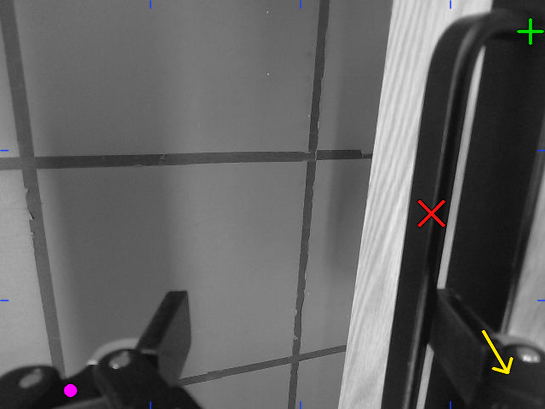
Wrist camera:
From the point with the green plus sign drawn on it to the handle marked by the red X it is 0.06 meters.
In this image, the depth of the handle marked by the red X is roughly 0.12 meters.
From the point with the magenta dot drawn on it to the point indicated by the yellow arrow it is 0.10 meters.
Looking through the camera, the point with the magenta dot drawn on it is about 0.10 meters away.
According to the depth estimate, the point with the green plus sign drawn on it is 0.12 meters from the camera.
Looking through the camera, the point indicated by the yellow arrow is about 0.09 meters away.
